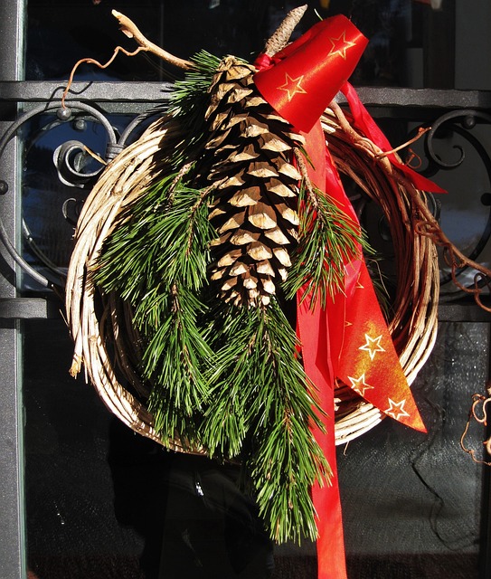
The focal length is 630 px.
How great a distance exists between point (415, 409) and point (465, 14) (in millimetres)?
677

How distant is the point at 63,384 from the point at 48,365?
0.14 feet

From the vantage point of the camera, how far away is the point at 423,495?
44.4 inches

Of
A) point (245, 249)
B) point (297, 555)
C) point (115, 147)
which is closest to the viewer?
point (245, 249)

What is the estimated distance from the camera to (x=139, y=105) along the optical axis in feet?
3.43

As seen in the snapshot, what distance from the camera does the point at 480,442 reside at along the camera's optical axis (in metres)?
1.11

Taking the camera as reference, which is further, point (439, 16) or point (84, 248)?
point (439, 16)

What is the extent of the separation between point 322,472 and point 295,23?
571mm

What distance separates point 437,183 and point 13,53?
0.75 meters

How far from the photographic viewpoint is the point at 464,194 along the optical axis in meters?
1.09

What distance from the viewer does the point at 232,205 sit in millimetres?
729

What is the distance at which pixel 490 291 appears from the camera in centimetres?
94

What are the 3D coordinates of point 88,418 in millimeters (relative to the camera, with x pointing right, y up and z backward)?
(-277, -227, -1116)

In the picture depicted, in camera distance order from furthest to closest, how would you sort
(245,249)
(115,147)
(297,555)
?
(297,555), (115,147), (245,249)

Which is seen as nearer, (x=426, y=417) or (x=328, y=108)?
(x=328, y=108)

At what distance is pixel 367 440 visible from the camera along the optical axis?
44.1 inches

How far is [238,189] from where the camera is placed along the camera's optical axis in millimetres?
744

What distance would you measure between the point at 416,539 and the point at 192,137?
81cm

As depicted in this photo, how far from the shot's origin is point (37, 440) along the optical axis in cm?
112

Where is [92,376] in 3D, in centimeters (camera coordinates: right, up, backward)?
(-20, -11, -83)

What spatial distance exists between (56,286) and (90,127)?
0.93 ft

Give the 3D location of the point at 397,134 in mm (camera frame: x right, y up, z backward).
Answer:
(259, 265, -1080)
